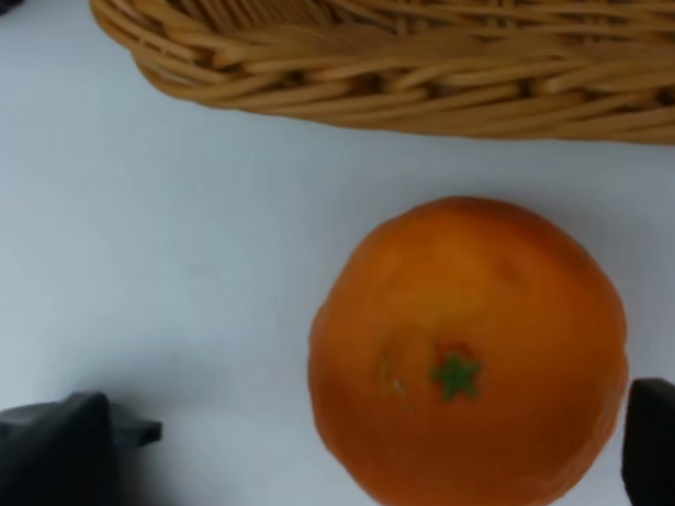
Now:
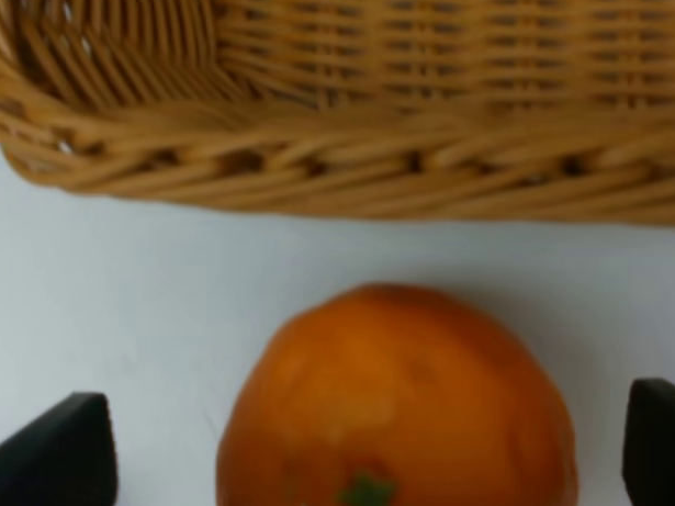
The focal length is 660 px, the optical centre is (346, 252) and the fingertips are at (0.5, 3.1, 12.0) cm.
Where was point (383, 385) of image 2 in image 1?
[473, 282]
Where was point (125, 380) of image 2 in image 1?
[201, 285]
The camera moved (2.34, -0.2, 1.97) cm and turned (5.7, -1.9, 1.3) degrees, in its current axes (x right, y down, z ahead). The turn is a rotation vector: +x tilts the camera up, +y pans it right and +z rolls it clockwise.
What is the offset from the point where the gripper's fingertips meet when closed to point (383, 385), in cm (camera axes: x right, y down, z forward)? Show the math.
Match in image 1: (473, 282)
Lens distortion: small
Without the rotation = (473, 282) rotated by (-5.7, 1.9, -1.3) degrees = (499, 346)
Shift in x = 499 - 383 = 116 px
Pixels from centre = 499 - 346 = 153 px
Depth = (focal length × move right - pixels from centre × move ahead) / shift = (660 × 2.34 - 153 × 1.97) / 116 = (1544.4 - 301.41) / 116 = 1242.99 / 116 = 10.7 cm
Right of the camera = (x - centre x) × depth / focal length = (383 - 346) × 10.7 / 660 = 0.6 cm
Down from the camera = (y - centre y) × depth / focal length = (385 - 252) × 10.7 / 660 = 2.2 cm
Offset = (right, down, depth) - fingertips = (0.6, 2.2, 10.7) - (0.5, 3.1, 12.0) = (0.1, -0.9, -1.3) cm
Between the fingers? maybe
